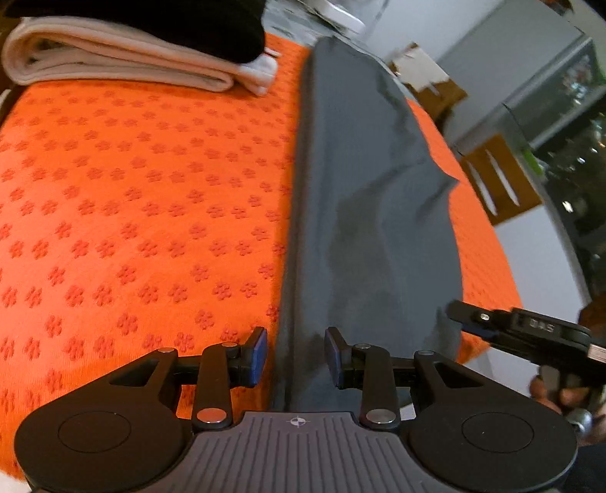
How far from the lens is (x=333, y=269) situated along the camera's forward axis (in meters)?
0.202

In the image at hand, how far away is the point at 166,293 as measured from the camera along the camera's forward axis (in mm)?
144

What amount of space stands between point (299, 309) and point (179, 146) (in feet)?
0.490

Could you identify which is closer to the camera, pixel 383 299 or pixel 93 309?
pixel 93 309

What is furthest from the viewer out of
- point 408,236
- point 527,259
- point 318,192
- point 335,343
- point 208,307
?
point 527,259

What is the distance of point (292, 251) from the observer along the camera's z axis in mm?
198

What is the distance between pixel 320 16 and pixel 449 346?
3.113 feet

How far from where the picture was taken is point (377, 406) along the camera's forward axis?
0.061m

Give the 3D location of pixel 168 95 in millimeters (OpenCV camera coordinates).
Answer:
(-122, -141, 218)

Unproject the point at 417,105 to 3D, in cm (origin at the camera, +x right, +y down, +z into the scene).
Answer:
(30.6, -37.8, 66.0)

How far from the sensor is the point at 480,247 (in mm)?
428

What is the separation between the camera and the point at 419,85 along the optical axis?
1.137 m

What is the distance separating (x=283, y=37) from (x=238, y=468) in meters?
0.610

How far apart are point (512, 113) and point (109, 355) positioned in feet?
5.360

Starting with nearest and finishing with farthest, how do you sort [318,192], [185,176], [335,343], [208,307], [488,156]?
1. [335,343]
2. [208,307]
3. [185,176]
4. [318,192]
5. [488,156]

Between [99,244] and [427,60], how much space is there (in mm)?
1478

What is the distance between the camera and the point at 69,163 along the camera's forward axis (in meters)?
0.141

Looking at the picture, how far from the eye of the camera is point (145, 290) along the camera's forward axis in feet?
0.453

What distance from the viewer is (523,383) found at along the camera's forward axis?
51.80 inches

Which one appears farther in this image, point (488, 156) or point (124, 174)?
point (488, 156)

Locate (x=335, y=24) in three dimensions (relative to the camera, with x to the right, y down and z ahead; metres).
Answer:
(0.107, -0.703, 0.706)

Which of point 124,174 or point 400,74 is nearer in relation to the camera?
point 124,174

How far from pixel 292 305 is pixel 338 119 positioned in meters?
0.234
